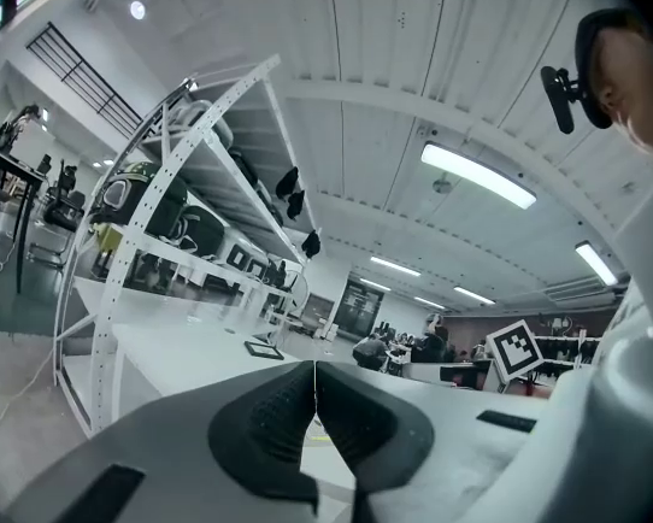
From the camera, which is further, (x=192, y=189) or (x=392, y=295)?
(x=392, y=295)

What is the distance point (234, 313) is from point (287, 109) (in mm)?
2244

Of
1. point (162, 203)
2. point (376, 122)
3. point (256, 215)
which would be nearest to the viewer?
point (162, 203)

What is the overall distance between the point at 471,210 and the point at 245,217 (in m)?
2.76

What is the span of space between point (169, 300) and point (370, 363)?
3309 mm

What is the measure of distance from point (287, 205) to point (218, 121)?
45.87 inches

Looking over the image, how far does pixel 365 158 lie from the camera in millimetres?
2127

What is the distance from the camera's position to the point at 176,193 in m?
0.61

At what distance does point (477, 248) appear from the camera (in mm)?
2755

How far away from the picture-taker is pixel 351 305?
531.5 cm

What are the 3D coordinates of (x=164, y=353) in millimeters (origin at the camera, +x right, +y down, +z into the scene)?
(-423, 238, 338)

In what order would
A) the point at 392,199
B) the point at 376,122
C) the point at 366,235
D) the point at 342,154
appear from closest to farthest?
1. the point at 376,122
2. the point at 342,154
3. the point at 392,199
4. the point at 366,235

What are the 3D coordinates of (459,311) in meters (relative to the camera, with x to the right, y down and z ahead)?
(4.452, 1.600, 5.231)

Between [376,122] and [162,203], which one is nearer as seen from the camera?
[162,203]

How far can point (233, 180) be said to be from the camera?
0.70 meters

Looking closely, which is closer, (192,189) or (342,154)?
(192,189)

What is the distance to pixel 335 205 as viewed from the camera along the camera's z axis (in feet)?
11.15

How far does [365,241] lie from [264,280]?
10.882 feet

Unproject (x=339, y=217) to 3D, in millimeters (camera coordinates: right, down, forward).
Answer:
(270, -933, 3812)

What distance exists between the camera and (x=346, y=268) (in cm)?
539.5

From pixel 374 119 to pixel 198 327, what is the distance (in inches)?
86.95

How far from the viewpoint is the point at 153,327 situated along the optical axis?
1.385 ft

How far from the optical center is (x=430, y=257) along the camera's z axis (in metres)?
3.81
